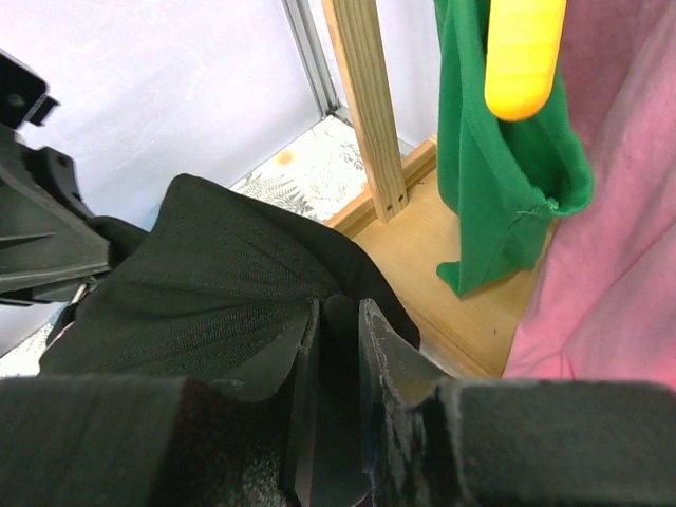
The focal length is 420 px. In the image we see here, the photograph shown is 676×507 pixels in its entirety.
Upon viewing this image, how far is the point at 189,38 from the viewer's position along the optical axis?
0.582 meters

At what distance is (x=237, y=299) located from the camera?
16.5 centimetres

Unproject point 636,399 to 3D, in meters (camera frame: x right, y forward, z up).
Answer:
(0.023, 0.033, -0.011)

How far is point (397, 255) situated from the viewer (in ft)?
1.808

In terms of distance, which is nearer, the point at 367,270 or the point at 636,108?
the point at 367,270

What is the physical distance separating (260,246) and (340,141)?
576 millimetres

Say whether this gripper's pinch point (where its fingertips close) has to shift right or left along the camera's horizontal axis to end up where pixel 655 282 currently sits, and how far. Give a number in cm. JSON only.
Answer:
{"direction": "right", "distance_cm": 15.7}

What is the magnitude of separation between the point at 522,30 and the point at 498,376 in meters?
0.407

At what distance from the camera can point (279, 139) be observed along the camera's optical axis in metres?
0.770

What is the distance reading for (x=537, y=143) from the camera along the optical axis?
20.5 cm

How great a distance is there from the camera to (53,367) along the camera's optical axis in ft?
0.576

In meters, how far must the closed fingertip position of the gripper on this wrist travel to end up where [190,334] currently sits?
0.063

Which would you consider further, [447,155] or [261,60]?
[261,60]

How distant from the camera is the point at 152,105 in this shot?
23.71 inches

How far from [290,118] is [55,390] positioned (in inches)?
30.89

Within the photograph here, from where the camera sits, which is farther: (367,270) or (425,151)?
(425,151)

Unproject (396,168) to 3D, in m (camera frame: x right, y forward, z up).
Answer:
(0.070, 0.527, 0.114)

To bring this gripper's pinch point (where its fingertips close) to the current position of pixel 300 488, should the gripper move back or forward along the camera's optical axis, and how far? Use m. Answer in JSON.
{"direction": "back", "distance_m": 0.073}

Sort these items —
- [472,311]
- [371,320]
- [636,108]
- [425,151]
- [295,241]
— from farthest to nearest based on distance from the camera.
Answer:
[425,151], [472,311], [636,108], [295,241], [371,320]

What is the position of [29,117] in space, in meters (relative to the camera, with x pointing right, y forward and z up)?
(-0.210, 0.275, 0.094)

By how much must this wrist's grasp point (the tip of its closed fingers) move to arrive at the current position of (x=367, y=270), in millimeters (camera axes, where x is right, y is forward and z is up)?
(11, 22, 13)

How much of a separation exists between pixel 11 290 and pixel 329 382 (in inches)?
7.19

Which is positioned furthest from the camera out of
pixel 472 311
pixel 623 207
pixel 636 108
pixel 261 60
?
pixel 261 60

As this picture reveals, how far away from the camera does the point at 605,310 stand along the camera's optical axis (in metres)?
0.261

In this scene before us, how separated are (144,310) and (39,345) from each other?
1.928ft

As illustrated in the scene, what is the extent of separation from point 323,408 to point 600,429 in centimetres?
11.3

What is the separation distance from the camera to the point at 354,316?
13.5 cm
